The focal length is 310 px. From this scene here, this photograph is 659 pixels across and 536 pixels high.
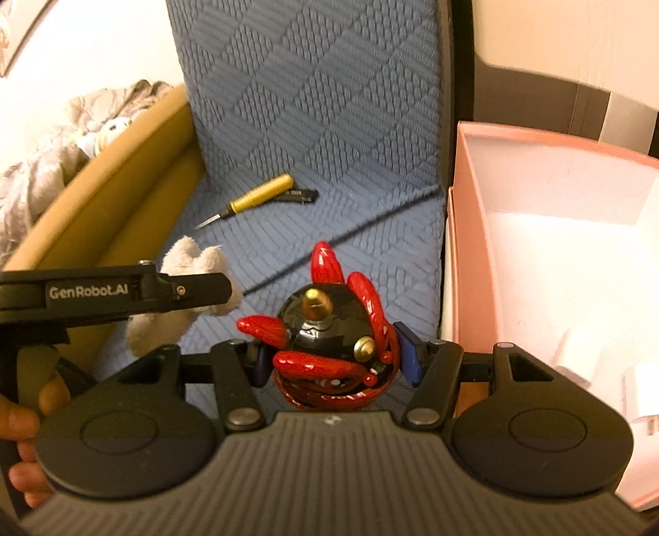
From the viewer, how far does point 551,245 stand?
274mm

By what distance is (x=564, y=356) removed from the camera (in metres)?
0.20

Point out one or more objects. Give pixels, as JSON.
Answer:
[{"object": "pink box", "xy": [466, 256]}]

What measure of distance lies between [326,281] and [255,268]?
214mm

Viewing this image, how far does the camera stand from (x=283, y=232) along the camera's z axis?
360 millimetres

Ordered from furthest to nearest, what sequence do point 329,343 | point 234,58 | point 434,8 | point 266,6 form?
1. point 234,58
2. point 266,6
3. point 434,8
4. point 329,343

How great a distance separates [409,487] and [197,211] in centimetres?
45.1

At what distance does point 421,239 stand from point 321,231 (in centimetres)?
11.3

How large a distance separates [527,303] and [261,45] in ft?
1.33

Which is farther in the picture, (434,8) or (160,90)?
(160,90)

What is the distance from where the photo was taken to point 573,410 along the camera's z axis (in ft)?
0.16

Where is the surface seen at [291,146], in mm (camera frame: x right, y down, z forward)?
(-58, -146, 371)

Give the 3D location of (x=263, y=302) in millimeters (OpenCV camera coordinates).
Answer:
(-72, 41, 293)

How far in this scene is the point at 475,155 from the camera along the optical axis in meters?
0.26

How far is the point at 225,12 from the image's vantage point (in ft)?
0.86

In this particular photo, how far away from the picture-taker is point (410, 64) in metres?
0.26

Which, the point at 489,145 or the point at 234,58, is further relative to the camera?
the point at 234,58

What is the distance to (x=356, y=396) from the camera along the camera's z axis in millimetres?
108
